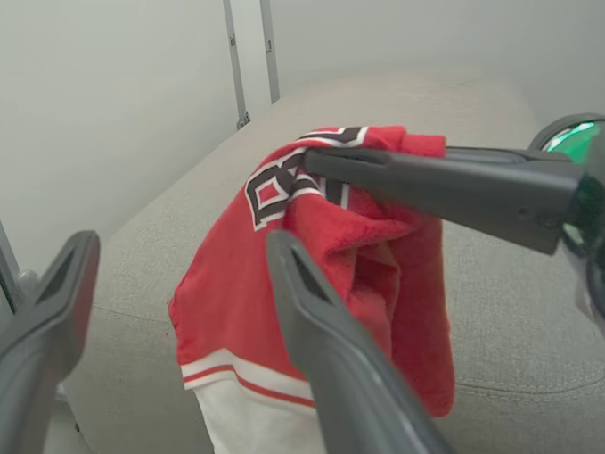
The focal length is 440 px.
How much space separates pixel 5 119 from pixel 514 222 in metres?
0.741

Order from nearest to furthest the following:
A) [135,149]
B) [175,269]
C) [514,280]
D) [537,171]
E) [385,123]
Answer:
[537,171], [514,280], [175,269], [385,123], [135,149]

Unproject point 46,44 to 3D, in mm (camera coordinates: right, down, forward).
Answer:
(-452, -332, 691)

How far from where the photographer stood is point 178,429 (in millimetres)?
423

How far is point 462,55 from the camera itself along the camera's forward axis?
1159 mm

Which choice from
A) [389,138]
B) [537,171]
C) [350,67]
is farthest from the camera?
[350,67]

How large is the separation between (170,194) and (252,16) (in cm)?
86.0

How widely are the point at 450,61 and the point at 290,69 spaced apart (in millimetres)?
426

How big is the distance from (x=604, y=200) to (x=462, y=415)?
9.48 inches

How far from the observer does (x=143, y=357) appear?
41.1cm

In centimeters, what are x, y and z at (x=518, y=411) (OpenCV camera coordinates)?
(14.0, 12.2, 32.9)

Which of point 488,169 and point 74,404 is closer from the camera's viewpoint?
point 488,169

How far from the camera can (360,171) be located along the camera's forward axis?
0.160 metres

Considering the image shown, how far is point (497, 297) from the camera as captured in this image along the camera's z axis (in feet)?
1.262

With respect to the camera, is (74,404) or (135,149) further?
(135,149)

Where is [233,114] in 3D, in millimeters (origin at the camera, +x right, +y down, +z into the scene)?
(-237, -393, 1500)

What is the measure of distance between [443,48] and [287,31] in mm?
418

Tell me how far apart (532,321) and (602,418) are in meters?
0.071

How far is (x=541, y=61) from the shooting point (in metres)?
1.122

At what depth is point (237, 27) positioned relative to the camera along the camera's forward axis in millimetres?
1308

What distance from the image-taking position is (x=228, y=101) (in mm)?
1449

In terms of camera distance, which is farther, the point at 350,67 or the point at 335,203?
the point at 350,67

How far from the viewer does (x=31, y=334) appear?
0.066 m
